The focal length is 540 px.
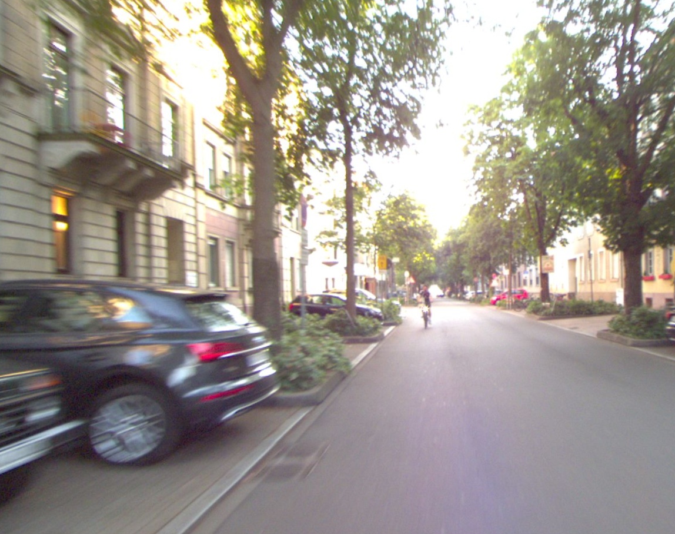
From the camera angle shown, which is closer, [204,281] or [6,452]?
[6,452]

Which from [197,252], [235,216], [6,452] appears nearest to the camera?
[6,452]

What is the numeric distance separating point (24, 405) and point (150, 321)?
1285 millimetres

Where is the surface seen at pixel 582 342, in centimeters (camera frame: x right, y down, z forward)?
(721, 221, 1443)

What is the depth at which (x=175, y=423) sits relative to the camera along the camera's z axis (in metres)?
4.85

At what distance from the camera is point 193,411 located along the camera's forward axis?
16.1 feet

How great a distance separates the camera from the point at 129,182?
14.8 meters

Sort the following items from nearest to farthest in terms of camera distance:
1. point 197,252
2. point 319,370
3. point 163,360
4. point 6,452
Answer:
point 6,452
point 163,360
point 319,370
point 197,252

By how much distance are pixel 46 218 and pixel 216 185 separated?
20.0 ft

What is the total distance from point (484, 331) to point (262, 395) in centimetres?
1497

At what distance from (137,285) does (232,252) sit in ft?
25.2

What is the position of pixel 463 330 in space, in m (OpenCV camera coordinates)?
(5.01, 2.46, 19.97)

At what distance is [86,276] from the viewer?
14051 mm

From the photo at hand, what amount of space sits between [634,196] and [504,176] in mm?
10822

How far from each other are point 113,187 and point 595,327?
1582 cm

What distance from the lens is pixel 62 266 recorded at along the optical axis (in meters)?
14.0

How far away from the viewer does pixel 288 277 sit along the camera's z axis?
31036mm

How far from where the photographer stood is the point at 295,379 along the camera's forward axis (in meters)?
7.82

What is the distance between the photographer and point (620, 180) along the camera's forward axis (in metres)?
14.0

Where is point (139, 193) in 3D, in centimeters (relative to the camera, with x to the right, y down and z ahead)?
(-518, -194, 1629)

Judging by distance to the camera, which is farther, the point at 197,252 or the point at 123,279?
the point at 197,252

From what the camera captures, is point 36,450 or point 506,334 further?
point 506,334

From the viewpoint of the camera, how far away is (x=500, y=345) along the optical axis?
14.5m
